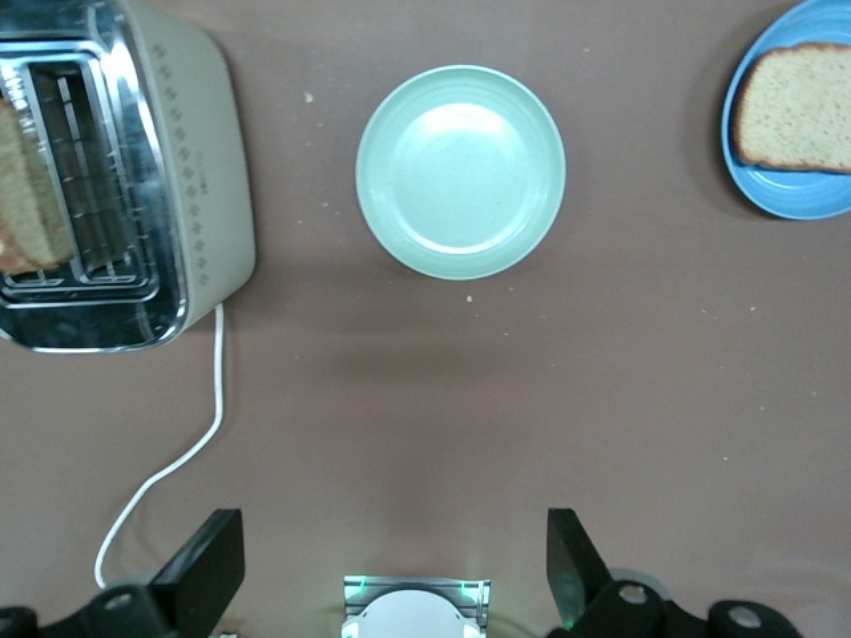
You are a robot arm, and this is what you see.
<question>The toaster: how far above or below the gripper axis, as the wrist camera sees it? Roughly is fine.</question>
<answer>Nudge it 193 millimeters up.</answer>
<question>In this wrist-cam shot, is the toaster on the left or the right side of the fingers?</question>
<answer>For the toaster, it's left.</answer>
<question>Tell me whether the jaws would still fall short of the toaster once pushed 340 millimeters along their axis. True or false?</question>
<answer>false</answer>
<question>If the gripper moves 210 millimeters in the direction it points, is it still short of the mint-green plate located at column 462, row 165, or not? True or false?</question>
<answer>true</answer>
<question>Is the mint-green plate left or right of the robot hand?</question>
<answer>Right, no doubt.</answer>
